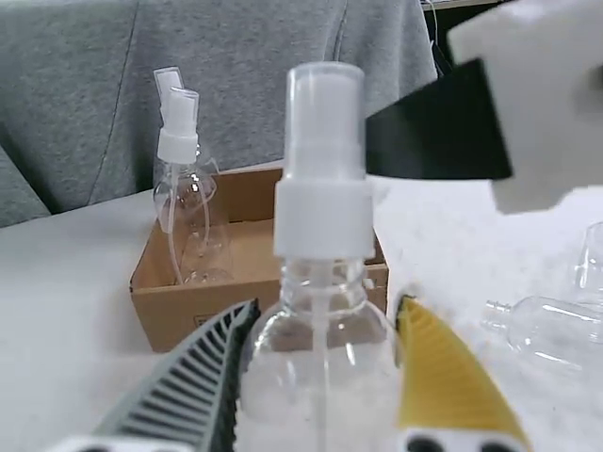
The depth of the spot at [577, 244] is 14 in.
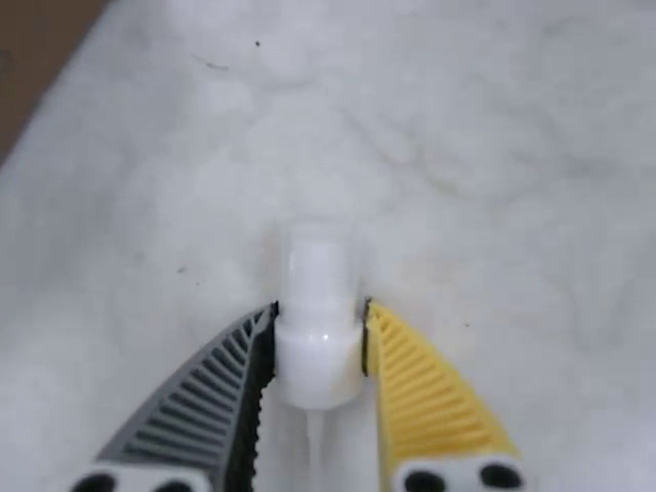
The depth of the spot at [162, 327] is 7 in.
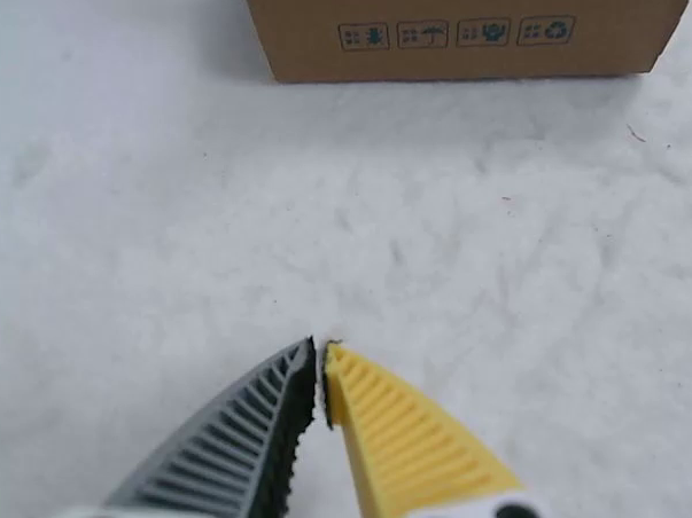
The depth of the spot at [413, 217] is 8 in.
